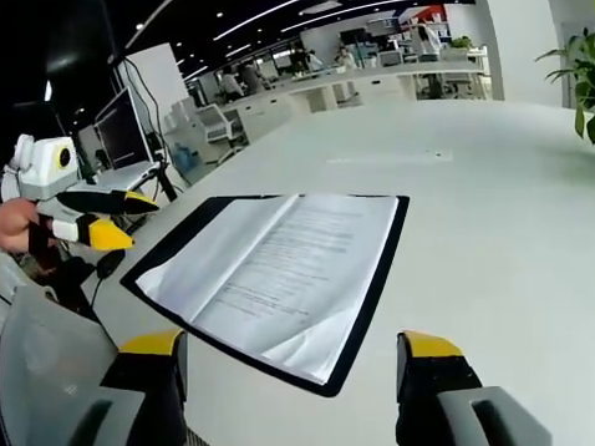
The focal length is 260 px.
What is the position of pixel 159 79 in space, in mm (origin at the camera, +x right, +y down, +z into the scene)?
(-2419, -2571, 3691)

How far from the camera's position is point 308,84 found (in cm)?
276.6

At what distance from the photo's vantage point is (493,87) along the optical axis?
1921 mm

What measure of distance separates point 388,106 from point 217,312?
97.8 cm

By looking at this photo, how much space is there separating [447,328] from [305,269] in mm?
181

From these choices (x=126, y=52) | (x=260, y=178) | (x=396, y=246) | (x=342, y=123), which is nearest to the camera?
(x=396, y=246)

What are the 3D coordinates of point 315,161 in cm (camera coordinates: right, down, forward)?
(4.6, -15.4, 64.2)

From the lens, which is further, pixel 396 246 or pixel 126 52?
pixel 126 52

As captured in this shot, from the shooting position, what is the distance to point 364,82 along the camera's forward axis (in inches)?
84.63

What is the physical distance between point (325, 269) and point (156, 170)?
0.575m

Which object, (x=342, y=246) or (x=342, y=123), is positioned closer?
(x=342, y=246)

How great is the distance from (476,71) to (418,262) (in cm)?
236.3

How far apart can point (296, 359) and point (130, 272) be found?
434mm

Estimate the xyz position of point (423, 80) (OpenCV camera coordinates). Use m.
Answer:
(2.175, -2.414, 3.621)

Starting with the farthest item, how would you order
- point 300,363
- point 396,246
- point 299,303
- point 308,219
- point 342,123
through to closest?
point 342,123, point 308,219, point 396,246, point 299,303, point 300,363

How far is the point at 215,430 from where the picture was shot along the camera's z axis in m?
0.178

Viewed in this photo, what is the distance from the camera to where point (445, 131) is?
0.581m

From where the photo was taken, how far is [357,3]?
4365mm

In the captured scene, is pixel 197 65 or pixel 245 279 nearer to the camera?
pixel 245 279

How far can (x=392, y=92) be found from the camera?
6.805ft

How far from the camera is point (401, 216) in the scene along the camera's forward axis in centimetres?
36.2

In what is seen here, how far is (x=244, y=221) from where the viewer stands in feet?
1.590

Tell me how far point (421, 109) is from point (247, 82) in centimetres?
458.8
